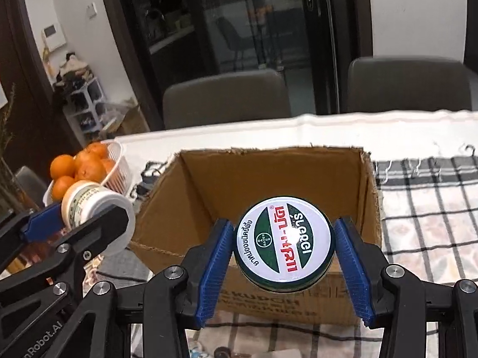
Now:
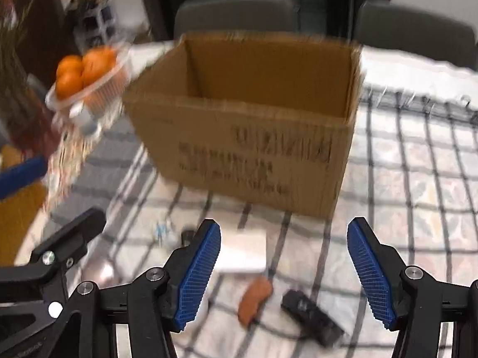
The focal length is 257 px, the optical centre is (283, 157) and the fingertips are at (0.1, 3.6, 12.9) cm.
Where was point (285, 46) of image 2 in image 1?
[290, 155]
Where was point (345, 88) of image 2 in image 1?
[357, 189]
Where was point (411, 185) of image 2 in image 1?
[432, 266]
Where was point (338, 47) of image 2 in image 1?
[345, 150]
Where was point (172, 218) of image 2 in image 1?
[202, 340]
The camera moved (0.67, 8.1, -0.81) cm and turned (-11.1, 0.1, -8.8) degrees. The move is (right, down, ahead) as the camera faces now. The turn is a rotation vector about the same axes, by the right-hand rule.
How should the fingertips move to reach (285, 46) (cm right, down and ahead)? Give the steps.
Match in image 1: (290, 155)
Lens distortion: too large to triangulate
Depth: about 28.9 cm
Right of the camera: about 0.3 cm
Down from the camera: about -13.4 cm
From the fingertips = (right, down, depth) - fingertips = (0.3, -13.4, 28.9) - (0.1, 3.6, 12.9) = (0.2, -17.0, 16.0) cm
Between the fingers? no
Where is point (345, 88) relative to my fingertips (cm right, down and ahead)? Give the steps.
Match in image 1: (357, 189)
Lens distortion: too large to triangulate
Depth: about 30.8 cm
Right of the camera: about 7.9 cm
Down from the camera: about -8.8 cm
From the fingertips = (right, down, depth) - fingertips = (7.9, -8.8, 30.8) - (0.1, 3.6, 12.9) = (7.8, -12.4, 17.9) cm
Between the fingers? no
